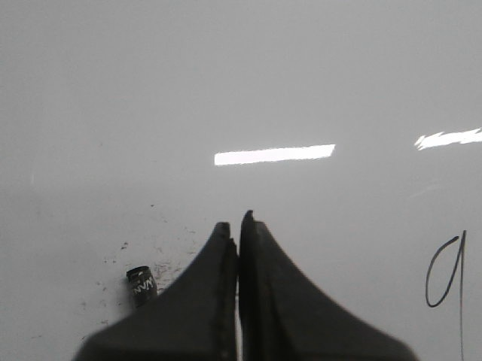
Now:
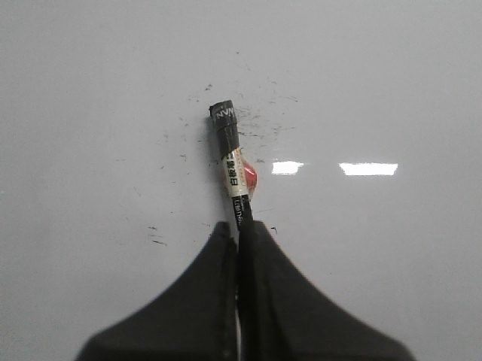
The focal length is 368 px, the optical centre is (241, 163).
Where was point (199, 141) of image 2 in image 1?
[120, 303]
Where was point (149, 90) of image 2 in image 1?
[59, 258]
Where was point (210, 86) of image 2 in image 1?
[126, 244]
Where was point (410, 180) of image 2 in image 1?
hidden
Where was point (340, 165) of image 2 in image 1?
hidden
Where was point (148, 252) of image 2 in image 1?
out of view
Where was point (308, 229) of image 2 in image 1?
out of view
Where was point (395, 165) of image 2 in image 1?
hidden
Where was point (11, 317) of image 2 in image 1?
out of view
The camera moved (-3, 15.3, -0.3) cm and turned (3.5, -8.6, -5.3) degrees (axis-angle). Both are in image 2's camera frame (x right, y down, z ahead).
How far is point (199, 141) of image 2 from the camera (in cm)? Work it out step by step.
Match in image 1: (120, 303)
Lens distortion: small
With the camera's turn undone = (120, 303) rotated by (-3.5, 8.6, 5.3) degrees = (164, 314)
Parallax in y = 314 - 141 = 173 px
Pixels from centre = 314 - 163 = 151 px
Depth = (focal length · move down - pixels from centre · move ahead) / parallax = (368 · 15.3 - 151 · (-0.3)) / 173 = (5630.4 - (-45.3)) / 173 = 5675.7 / 173 = 32.8 cm
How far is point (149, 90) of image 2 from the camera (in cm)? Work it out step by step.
Match in image 1: (59, 258)
Lens distortion: small
With the camera's turn undone = (59, 258) rotated by (-3.5, 8.6, 5.3) degrees = (113, 262)
Parallax in y = 262 - 90 = 172 px
Pixels from centre = 262 - 163 = 99 px
Depth = (focal length · move down - pixels from centre · move ahead) / parallax = (368 · 15.3 - 99 · (-0.3)) / 172 = (5630.4 - (-29.7)) / 172 = 5660.1 / 172 = 32.9 cm
